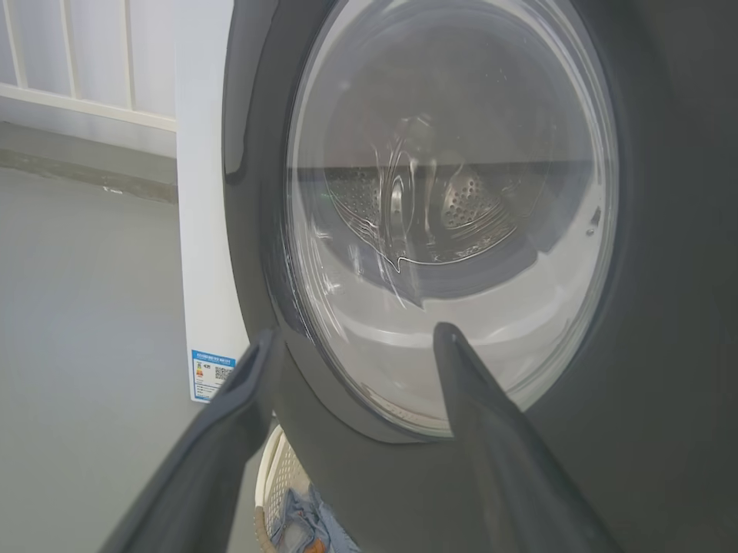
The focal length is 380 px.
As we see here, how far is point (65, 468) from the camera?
0.494 metres

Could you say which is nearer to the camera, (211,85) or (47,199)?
(211,85)

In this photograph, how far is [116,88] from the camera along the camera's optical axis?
1.072 meters

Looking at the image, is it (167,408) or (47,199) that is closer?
(167,408)

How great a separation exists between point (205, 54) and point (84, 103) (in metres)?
1.040

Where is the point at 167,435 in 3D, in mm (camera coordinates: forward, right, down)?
(564, -299, 238)

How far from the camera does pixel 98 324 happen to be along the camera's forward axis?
705 mm

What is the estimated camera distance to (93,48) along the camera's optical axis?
3.326 ft

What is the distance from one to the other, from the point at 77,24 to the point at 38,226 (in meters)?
0.573

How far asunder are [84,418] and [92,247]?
485mm

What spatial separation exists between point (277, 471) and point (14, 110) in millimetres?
1407

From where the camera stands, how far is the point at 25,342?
637 millimetres

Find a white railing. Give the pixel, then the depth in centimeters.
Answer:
(42, 94), 107.2 centimeters

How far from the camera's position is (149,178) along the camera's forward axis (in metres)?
1.076

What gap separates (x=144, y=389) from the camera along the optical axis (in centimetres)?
62.0

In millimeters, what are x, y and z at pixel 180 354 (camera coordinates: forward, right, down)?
(690, -343, 142)

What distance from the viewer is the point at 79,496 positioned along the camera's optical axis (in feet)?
1.545

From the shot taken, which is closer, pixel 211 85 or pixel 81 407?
pixel 211 85
